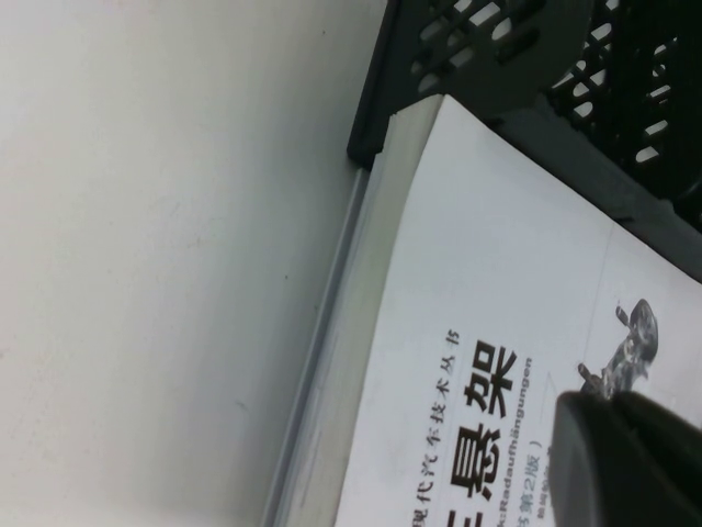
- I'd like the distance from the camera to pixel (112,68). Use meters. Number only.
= 0.254
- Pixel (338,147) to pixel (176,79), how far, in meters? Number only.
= 0.082
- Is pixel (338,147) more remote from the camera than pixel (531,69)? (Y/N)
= Y
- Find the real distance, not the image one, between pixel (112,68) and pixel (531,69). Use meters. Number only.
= 0.155
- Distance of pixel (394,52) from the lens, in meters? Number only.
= 0.290
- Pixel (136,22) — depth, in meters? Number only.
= 0.261
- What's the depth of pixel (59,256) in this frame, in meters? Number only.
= 0.236
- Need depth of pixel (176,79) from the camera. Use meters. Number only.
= 0.269
